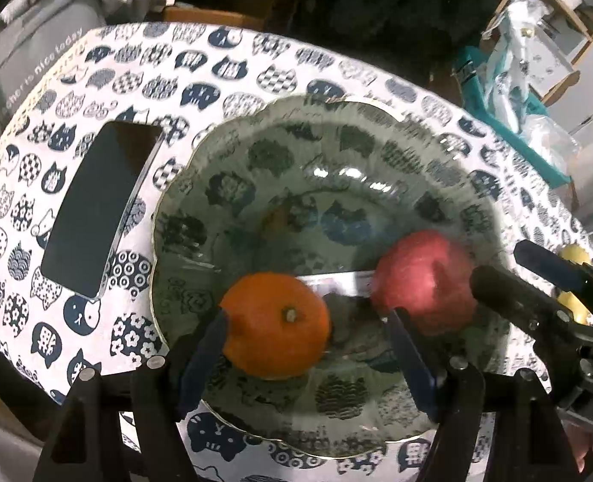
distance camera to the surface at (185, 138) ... 20.7 cm
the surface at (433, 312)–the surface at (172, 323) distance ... 14.4 cm
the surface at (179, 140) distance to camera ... 20.5 cm
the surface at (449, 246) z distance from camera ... 13.8 cm
